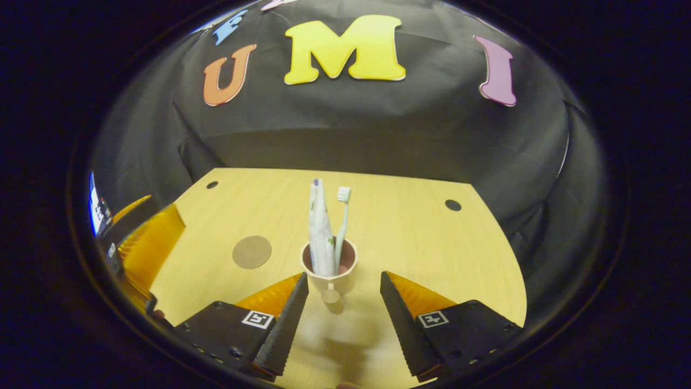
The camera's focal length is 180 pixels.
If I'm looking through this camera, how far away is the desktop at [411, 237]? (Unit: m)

About 0.362 m.

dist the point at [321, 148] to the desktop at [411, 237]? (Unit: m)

About 0.402 m.

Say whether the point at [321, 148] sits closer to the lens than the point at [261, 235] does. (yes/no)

No.

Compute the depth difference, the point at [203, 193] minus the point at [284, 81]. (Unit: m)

About 0.105 m.

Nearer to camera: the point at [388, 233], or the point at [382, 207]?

The point at [388, 233].

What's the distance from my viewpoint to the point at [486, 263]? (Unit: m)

About 0.273 m.

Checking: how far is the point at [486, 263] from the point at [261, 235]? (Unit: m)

About 0.522 m.

